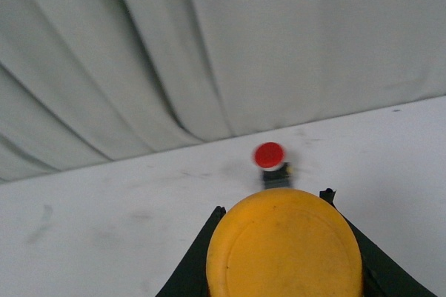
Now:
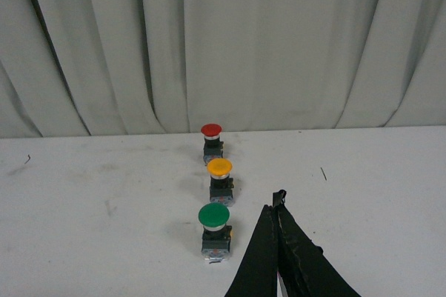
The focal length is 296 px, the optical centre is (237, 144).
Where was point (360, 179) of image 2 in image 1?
out of view
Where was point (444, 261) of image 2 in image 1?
out of view
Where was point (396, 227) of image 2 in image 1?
out of view
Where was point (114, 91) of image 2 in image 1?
[119, 113]
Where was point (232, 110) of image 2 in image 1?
[291, 102]
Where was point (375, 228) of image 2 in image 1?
out of view
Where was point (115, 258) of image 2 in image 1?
out of view
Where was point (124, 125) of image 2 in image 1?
[147, 145]
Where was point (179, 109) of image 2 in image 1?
[215, 115]
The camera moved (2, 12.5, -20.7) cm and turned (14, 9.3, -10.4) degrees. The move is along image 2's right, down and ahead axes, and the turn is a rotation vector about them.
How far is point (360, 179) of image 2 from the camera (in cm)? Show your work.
Same point in image 1: out of view, so can't triangulate
Depth ≈ 53.4 cm
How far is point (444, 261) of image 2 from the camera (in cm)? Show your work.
Same point in image 1: out of view, so can't triangulate
Depth ≈ 39.0 cm
